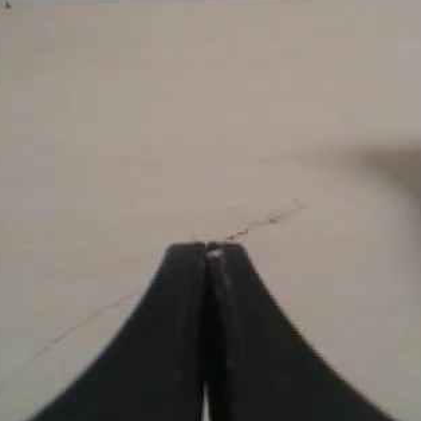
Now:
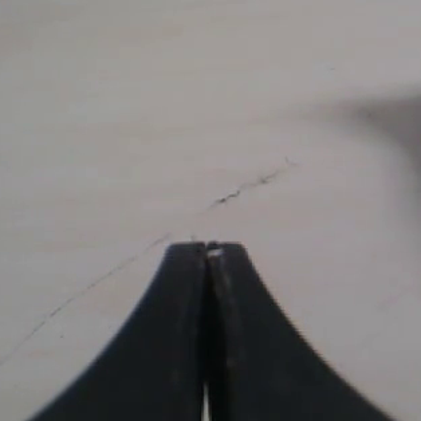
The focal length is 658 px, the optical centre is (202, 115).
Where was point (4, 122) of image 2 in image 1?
[17, 144]
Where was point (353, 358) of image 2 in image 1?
hidden
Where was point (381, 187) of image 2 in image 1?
[389, 235]
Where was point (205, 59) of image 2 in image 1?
[219, 95]
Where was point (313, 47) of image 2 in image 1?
[326, 91]
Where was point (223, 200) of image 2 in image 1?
[231, 237]
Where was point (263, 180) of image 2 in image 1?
[272, 220]
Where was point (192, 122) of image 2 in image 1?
[203, 157]
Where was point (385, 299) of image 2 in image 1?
[389, 350]
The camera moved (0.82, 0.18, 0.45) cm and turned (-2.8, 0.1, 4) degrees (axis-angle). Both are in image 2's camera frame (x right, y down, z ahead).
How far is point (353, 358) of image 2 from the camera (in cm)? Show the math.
In image 1: hidden, so can't triangulate
Depth ~ 28.7 cm
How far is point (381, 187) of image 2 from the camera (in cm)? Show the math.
In image 1: (389, 235)
Lens distortion: small
Without the rotation = (389, 235) rotated by (2.8, -0.1, -4) degrees = (393, 189)
Parallax in x = 393 - 381 = 12 px
Pixels from centre = 393 - 202 = 191 px
Depth = (focal length * move right - pixels from centre * move ahead) / parallax = (658 * 0.82 - 191 * 0.45) / 12 = (539.56 - 85.95) / 12 = 453.61 / 12 = 37.8 cm
